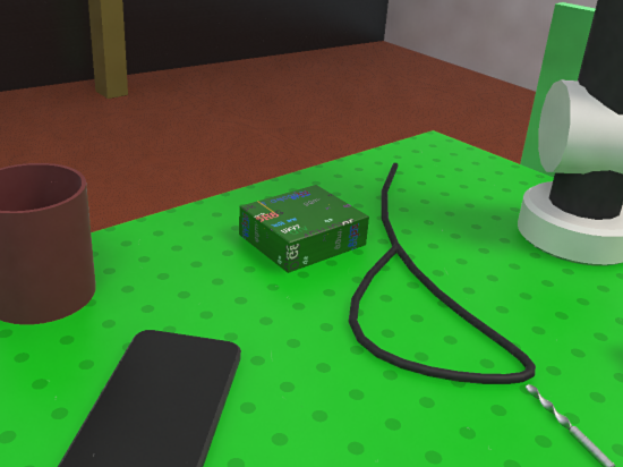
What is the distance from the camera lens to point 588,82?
551mm

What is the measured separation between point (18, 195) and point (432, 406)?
12.98 inches

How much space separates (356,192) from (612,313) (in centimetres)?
26.1

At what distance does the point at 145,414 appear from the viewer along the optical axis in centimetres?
39.5

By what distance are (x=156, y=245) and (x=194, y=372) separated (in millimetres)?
174

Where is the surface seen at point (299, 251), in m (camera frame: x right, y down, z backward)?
(-0.010, 0.014, -0.546)

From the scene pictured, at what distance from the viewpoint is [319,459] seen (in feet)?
1.271

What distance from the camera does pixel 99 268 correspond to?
0.537 meters

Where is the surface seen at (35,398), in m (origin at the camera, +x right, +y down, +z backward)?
(-0.167, 0.100, -0.410)

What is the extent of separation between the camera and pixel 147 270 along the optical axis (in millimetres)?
540

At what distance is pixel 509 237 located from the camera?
2.057ft

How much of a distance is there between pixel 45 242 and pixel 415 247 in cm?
30.8

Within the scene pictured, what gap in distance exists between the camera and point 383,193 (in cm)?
67.6

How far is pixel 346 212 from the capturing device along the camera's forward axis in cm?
58.5

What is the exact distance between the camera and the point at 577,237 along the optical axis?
580 mm

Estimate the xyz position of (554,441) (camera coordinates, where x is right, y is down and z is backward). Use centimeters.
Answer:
(14.2, 12.1, -41.3)
